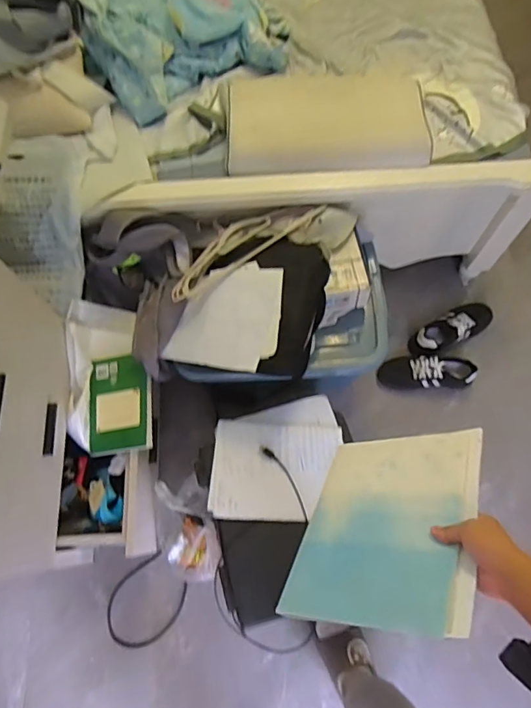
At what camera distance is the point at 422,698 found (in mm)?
1191

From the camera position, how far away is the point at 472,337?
144.1 centimetres

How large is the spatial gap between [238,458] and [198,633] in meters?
0.501

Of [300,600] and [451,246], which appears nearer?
[300,600]

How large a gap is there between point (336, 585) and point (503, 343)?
1083 millimetres

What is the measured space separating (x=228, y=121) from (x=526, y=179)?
75.0cm

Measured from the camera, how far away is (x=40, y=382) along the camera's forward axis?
1045 millimetres

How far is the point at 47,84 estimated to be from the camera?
3.852 feet

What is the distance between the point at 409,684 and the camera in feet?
3.977

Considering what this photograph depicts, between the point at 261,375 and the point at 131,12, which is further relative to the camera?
the point at 131,12

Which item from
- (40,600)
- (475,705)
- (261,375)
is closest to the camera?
(261,375)

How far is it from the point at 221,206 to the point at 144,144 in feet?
0.951

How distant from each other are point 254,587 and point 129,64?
130.5 centimetres

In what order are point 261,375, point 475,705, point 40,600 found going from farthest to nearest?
point 40,600 → point 475,705 → point 261,375

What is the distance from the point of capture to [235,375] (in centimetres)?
107.1

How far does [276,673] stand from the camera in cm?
123.3

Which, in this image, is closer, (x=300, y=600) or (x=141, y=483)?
(x=300, y=600)

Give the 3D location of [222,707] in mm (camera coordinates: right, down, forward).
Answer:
(-110, 900, 1226)

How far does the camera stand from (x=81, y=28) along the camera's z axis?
1272 millimetres

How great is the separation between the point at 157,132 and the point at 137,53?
20.8 centimetres

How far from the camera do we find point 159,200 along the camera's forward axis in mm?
1143

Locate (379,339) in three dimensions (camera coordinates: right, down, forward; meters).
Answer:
(0.284, -0.036, 1.183)

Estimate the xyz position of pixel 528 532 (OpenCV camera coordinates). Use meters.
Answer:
(0.705, 0.480, 1.292)
